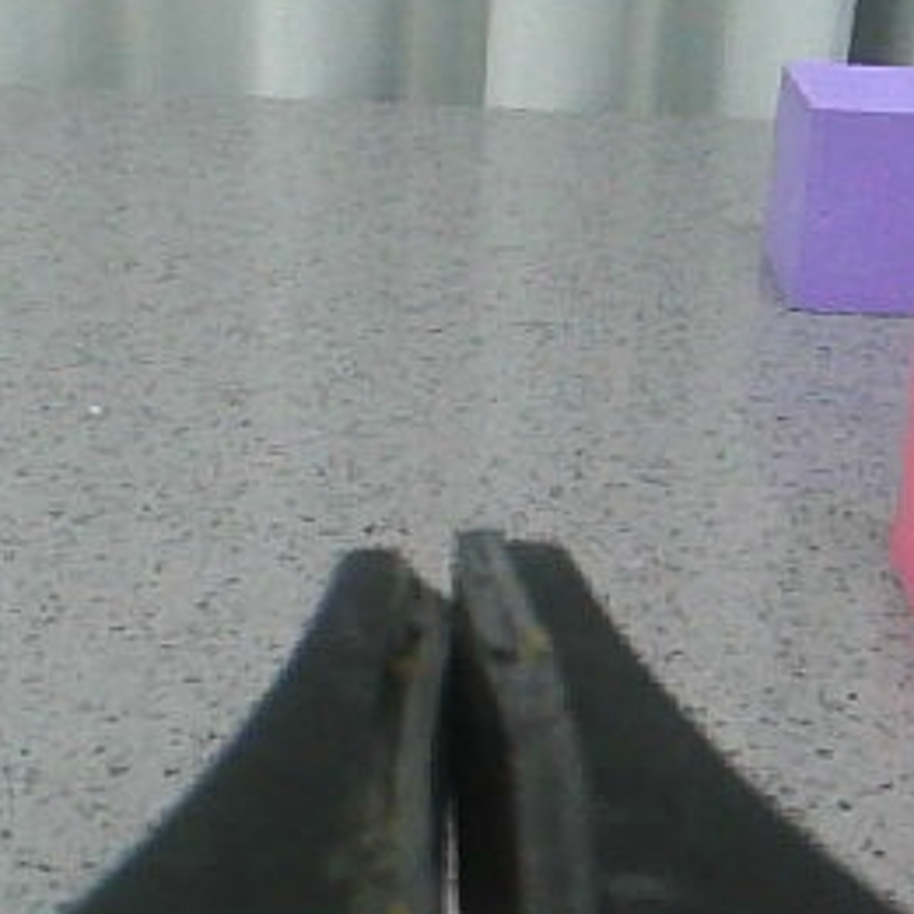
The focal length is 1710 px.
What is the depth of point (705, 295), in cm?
49.8
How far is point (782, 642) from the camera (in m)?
0.320
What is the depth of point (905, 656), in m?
0.317
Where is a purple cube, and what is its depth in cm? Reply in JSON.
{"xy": [905, 162], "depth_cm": 47.5}
